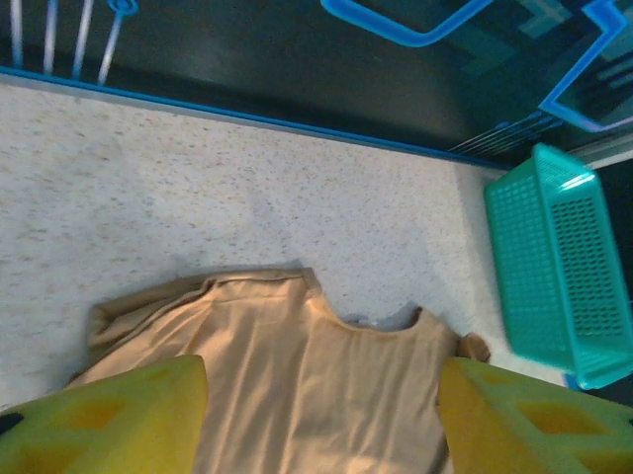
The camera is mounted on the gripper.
[request] How far away along the pointing direction is the t-shirt located at <316, 375> from the gripper fingertips?
[reply] 20.7 cm
[request] From the jaws, how far left or right is the t-shirt located at <316, 375>?
[reply] 0.5 cm left
